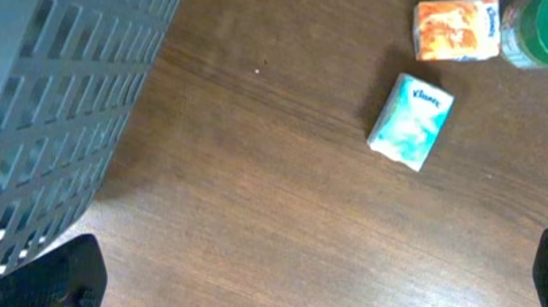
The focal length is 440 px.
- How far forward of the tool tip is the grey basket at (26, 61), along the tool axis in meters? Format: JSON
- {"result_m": 0.104}
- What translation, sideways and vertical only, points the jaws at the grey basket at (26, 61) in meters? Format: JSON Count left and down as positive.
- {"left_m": 0.127, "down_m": -0.006}
